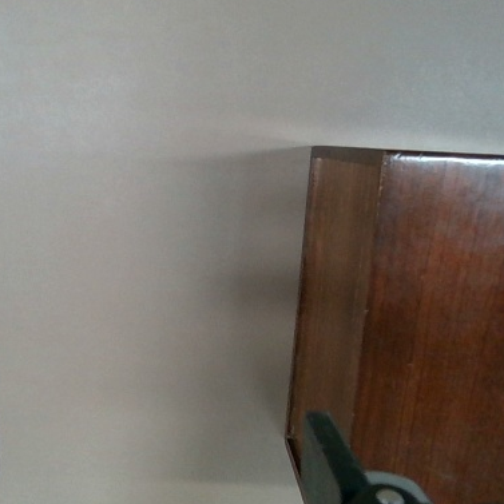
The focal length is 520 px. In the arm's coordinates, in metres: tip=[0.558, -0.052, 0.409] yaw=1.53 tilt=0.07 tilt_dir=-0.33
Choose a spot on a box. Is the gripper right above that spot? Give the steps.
Box: pixel (473, 330)
Going straight down, the gripper lands at: (180, 239)
Gap right in the image ≈ 0.215 m
Gap up in the image ≈ -0.038 m
Image right, in the arm's axes = (cos(yaw), sin(yaw)) = (cos(1.53), sin(1.53)) = (0.041, 0.999)
Image up, in the arm's axes = (-sin(yaw), cos(yaw)) = (-0.999, 0.041)
Move = gap right × image right + gap up × image up = 0.215 × (0.041, 0.999) + (-0.038) × (-0.999, 0.041) = (0.047, 0.213) m
Target = tip + move = (0.558, -0.052) + (0.047, 0.213) = (0.605, 0.161) m
Length of the move = √(0.047² + 0.213²) = 0.218 m
Lined up (within 0.02 m)? 0.218 ≥ 0.02, so no
